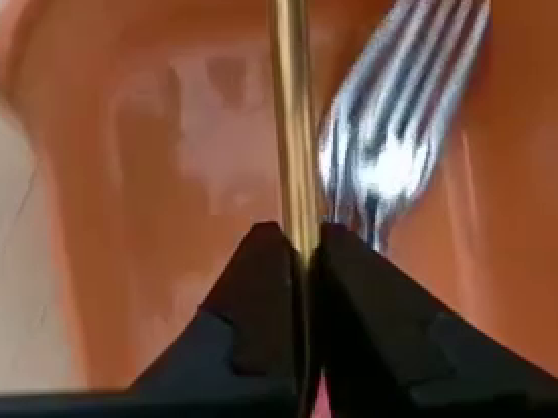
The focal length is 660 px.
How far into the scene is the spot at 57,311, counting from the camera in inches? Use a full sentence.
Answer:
The camera sees the spot at 57,311 at a depth of 7.4 in.
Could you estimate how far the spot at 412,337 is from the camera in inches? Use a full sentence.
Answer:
The image puts the spot at 412,337 at a depth of 2.8 in.
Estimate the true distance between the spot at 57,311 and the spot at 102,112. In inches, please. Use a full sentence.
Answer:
In the real scene, the spot at 57,311 and the spot at 102,112 are separated by 2.3 in, point to point.
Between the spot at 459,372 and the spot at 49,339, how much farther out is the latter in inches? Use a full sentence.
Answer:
From the viewpoint, the spot at 49,339 is farther than the spot at 459,372 by approximately 4.9 in.
